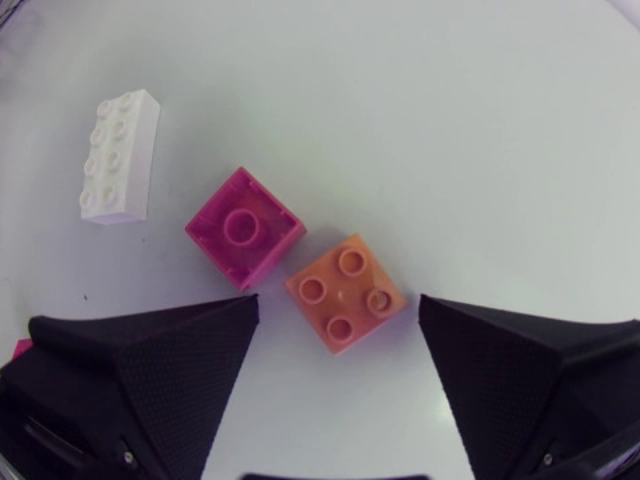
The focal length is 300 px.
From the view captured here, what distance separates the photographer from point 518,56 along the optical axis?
4.98 inches

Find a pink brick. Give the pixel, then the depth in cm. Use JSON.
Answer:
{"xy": [244, 228], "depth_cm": 10.9}

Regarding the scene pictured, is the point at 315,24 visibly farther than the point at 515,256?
Yes

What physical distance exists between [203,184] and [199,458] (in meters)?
0.109

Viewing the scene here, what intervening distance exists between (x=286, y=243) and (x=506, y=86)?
139mm

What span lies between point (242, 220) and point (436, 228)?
7.7 centimetres

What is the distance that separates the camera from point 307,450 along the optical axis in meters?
0.111

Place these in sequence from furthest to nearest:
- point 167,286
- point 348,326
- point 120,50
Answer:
point 120,50, point 167,286, point 348,326

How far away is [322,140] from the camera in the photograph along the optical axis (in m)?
0.127

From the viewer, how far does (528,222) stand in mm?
116

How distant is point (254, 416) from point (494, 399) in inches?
3.83

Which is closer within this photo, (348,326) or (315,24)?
(348,326)

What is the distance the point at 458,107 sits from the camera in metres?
0.125

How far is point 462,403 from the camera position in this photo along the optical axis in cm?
7.8

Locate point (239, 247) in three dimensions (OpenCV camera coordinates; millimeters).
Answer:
(-28, 3, 105)

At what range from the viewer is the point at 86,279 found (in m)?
0.128

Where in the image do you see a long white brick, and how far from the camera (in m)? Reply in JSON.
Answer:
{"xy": [119, 158], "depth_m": 0.111}

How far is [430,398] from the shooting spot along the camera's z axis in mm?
111

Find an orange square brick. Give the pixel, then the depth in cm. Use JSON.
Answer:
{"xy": [344, 290], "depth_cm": 10.1}

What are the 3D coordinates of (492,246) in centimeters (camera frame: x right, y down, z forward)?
(7.4, 0.3, 11.6)
